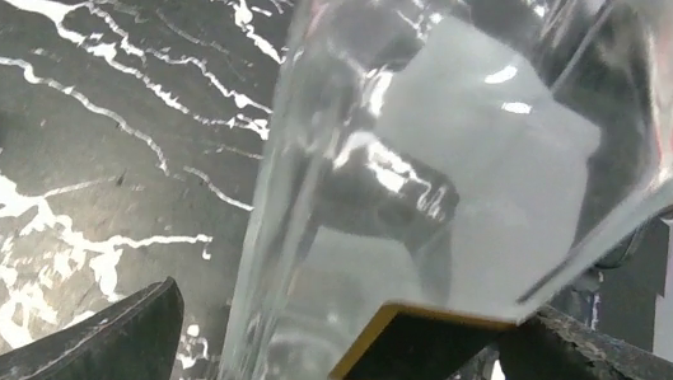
the spot at pixel x=76, y=6 distance from the spot at pixel x=655, y=239 (centimetres): 40.4
the spot at pixel x=643, y=264 / the black-and-gold label near x=402, y=355 distance (centimetres): 33.5
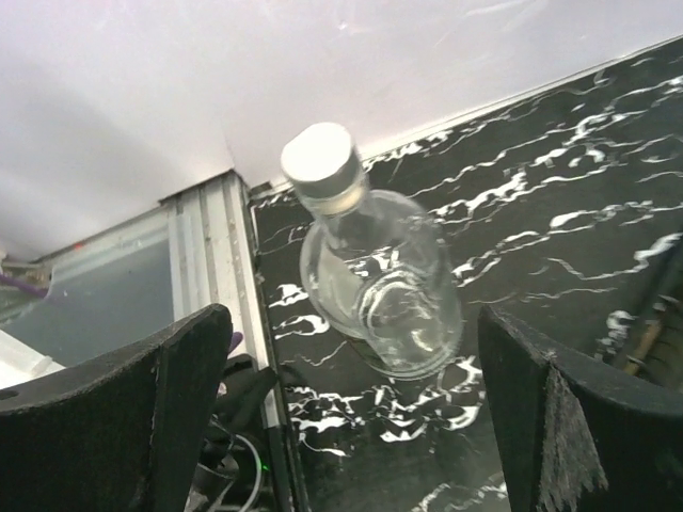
the bottle near x=375, y=283 distance from the spot at pixel x=613, y=271 (centimetres): 23.0
the spot at pixel x=146, y=438 / the spot at pixel x=673, y=192 distance (centimetres): 44.4
